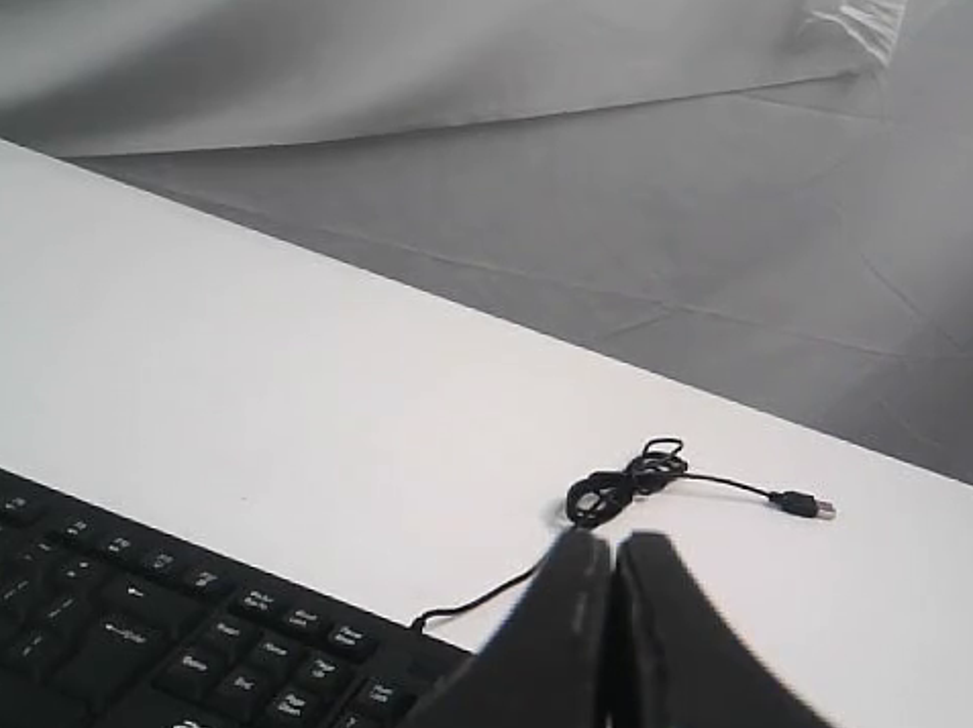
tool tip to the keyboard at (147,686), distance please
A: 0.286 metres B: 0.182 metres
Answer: A: 0.286 metres
